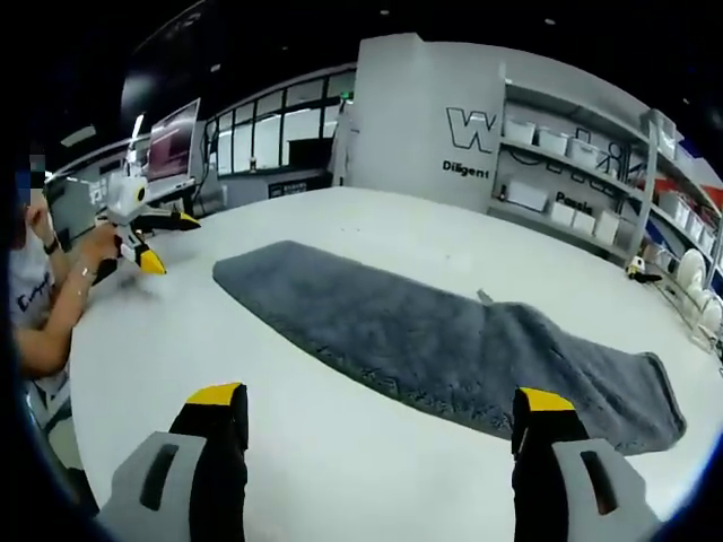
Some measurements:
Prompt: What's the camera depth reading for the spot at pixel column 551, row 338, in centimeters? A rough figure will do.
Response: 21cm.

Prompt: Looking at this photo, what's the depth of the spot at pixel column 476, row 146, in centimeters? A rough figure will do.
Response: 206cm.

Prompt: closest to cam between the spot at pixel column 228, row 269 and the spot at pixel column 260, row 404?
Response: The spot at pixel column 260, row 404.

